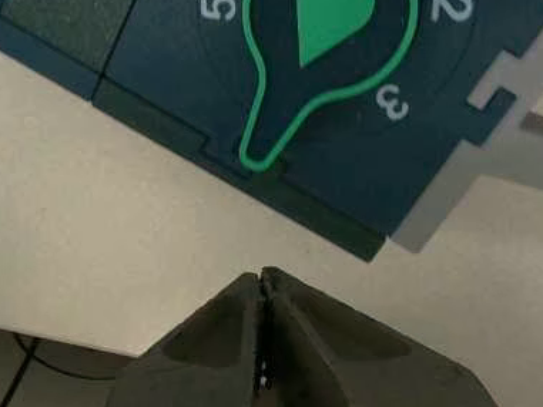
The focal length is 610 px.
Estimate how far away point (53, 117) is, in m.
0.291
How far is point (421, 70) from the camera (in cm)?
16.4
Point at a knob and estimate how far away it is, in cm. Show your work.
Location: (319, 14)
Endpoints: (245, 43), (411, 46)
Apparent size = √((411 − 245)² + (46 − 43)²) = 166 px
Actual size ≈ 4.0 cm
Distance = focal length × actual size / apparent size = 610 × 4.0 / 166 = 14.7 cm
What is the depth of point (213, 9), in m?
0.170
